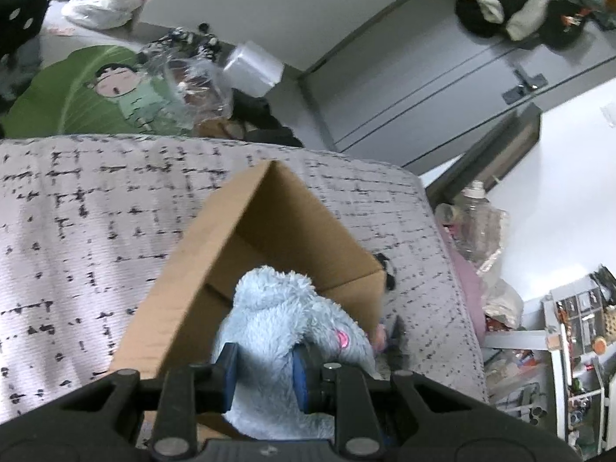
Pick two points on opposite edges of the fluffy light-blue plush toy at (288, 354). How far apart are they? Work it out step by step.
Real size ≈ 7.9 cm
Opposite edges: (231, 424), (332, 301)
Apparent size = √((332 − 231)² + (424 − 301)²) = 159 px
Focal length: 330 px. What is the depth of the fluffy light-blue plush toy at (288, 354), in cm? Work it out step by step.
Distance from the camera = focal length × real size / apparent size = 330 × 7.9 / 159 = 16.4 cm
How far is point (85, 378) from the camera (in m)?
0.191
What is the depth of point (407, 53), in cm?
106.8
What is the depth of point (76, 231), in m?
0.212
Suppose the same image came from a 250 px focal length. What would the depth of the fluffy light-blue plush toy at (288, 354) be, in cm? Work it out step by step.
Distance from the camera = focal length × real size / apparent size = 250 × 7.9 / 159 = 12.4 cm
